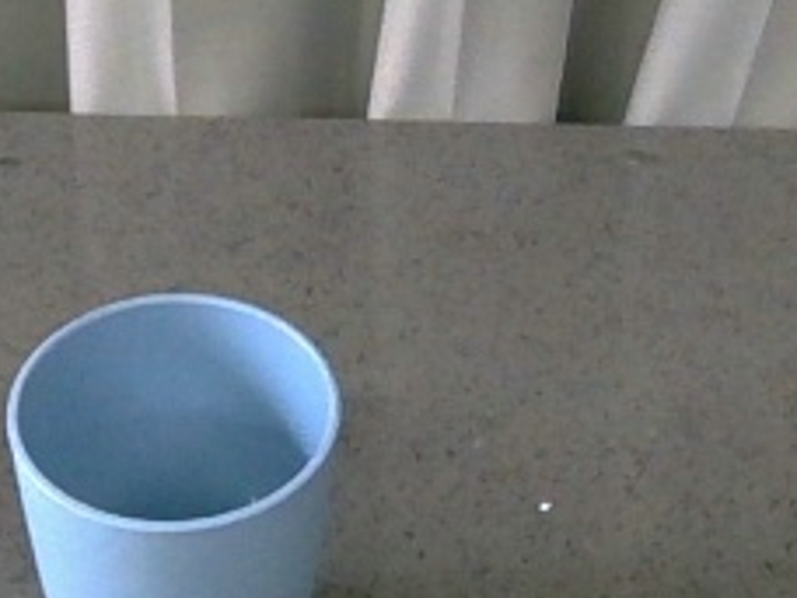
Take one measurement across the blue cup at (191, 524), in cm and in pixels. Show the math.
True size ≈ 6.9 cm
Endpoints: (29, 524), (326, 524)
Size in pixels = 326 - 29 = 297 px
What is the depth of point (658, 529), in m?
0.44
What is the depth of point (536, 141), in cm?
62.7
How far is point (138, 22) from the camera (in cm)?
60.6
